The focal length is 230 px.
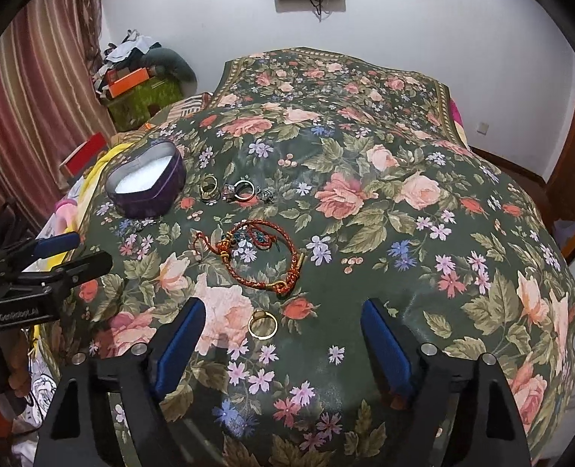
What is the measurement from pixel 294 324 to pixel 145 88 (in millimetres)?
1701

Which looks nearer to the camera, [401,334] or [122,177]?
[401,334]

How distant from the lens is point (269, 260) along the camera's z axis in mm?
176

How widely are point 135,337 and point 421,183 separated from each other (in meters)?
0.25

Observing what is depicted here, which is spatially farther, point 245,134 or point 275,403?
point 245,134

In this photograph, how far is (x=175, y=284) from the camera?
0.16 metres

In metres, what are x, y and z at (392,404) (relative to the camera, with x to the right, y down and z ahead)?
(0.049, 0.077, 0.076)

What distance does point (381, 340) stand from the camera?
0.269 feet

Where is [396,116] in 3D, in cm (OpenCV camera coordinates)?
(29.4, -31.5, 52.1)

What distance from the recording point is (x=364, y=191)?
0.659 ft

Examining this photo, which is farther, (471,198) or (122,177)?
(122,177)

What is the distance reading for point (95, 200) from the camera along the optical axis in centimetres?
24.6

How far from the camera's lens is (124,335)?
12.9 cm

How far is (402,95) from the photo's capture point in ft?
1.80

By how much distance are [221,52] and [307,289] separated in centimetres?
173.7

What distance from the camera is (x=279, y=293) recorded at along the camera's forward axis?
151mm

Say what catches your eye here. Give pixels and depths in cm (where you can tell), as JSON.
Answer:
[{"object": "tin", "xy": [147, 185], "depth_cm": 20.8}, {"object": "gold ring", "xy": [263, 323]}, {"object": "braided red bracelet", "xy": [262, 256]}]

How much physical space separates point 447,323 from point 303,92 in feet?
2.07
